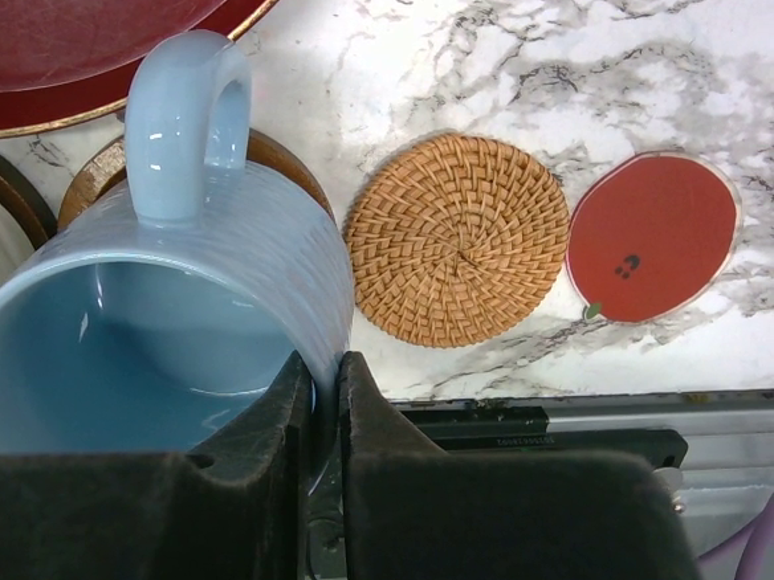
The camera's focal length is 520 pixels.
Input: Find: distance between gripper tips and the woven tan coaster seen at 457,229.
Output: Around 0.097 m.
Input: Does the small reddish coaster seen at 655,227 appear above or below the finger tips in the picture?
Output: Above.
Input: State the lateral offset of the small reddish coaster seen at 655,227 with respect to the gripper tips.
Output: Right by 0.144 m.
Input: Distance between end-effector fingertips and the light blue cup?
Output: Around 0.067 m.
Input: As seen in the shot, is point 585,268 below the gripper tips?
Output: No.
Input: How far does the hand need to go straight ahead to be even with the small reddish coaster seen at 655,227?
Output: Around 0.093 m.
